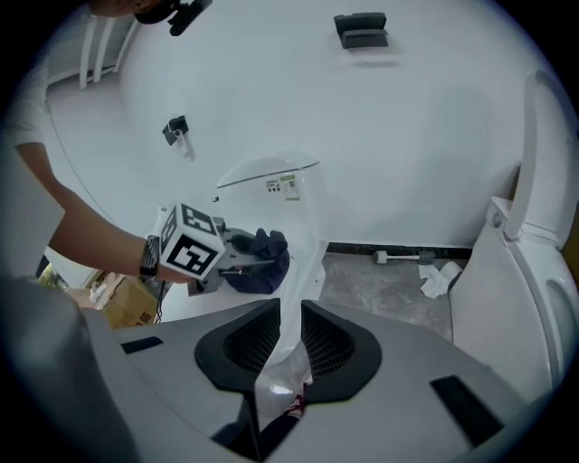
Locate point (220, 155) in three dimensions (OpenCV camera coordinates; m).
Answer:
(-0.430, -0.472, 0.708)

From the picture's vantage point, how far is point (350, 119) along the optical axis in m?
0.409

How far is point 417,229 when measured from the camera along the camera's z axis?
1.843ft

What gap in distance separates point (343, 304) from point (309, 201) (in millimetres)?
534

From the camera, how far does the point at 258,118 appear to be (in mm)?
512

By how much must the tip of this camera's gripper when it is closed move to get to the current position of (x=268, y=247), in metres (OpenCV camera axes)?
(-0.033, -0.029, 0.130)

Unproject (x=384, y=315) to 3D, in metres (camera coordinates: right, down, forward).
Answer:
(0.426, 0.371, 0.494)

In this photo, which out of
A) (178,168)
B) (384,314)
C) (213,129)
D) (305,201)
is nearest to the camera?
(305,201)

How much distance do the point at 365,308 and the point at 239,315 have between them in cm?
67.5

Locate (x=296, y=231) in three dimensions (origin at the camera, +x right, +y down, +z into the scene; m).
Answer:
(0.016, -0.005, 0.420)

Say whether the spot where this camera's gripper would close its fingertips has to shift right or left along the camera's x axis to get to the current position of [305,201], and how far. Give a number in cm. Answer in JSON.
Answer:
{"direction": "right", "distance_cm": 4.5}

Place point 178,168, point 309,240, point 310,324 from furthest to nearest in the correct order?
point 178,168, point 309,240, point 310,324

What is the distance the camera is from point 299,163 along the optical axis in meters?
0.331

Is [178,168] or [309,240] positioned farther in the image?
[178,168]

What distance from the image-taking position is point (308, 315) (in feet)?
0.303

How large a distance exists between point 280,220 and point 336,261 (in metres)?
0.539

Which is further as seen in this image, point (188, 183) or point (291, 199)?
point (188, 183)

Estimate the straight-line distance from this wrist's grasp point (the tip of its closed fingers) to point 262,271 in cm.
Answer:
15.8

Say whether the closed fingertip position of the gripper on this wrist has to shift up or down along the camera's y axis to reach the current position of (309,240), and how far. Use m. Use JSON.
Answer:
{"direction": "up", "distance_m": 0.031}

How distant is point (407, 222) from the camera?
569mm

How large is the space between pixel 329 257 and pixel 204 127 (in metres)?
1.128

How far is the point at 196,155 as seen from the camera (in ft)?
2.478

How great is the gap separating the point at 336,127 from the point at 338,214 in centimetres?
41.2

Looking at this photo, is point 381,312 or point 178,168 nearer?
point 381,312

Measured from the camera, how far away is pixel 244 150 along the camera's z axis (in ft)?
2.104

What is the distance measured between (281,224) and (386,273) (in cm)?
64.7

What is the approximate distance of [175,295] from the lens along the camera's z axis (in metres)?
0.303
